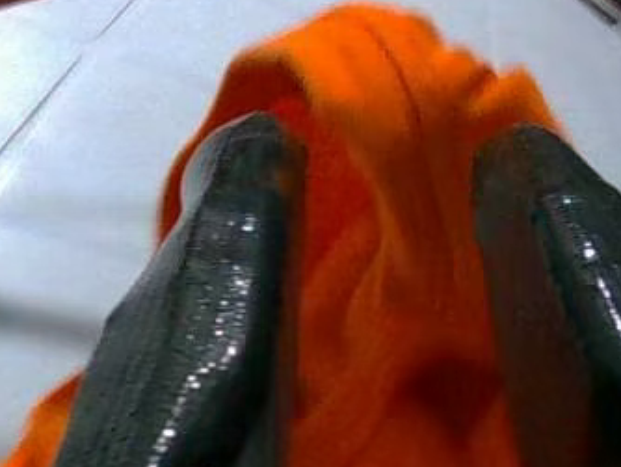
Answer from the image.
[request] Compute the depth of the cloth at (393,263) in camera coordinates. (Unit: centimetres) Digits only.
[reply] 10.8
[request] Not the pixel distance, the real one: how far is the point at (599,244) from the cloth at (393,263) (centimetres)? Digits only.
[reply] 4.2
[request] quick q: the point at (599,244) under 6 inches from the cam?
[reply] yep
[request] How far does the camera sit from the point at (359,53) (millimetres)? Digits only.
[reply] 106
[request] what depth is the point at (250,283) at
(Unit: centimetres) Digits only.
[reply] 6.5
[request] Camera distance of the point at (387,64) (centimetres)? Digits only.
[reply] 10.5
